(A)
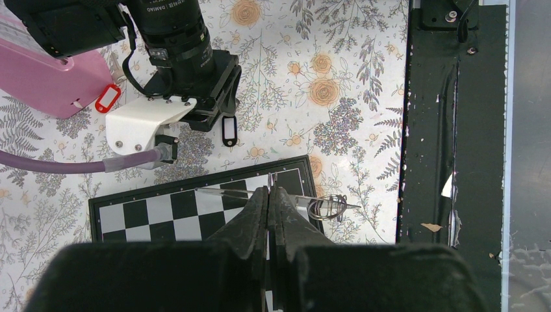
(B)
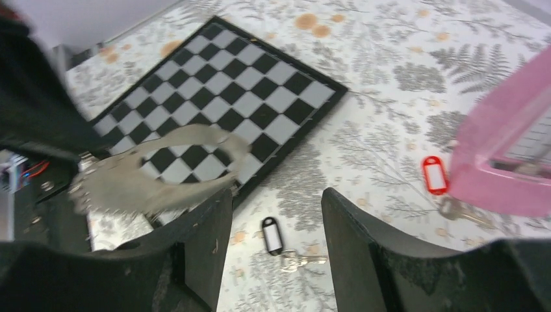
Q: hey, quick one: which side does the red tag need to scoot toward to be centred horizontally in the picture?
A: left
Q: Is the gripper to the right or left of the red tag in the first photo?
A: right
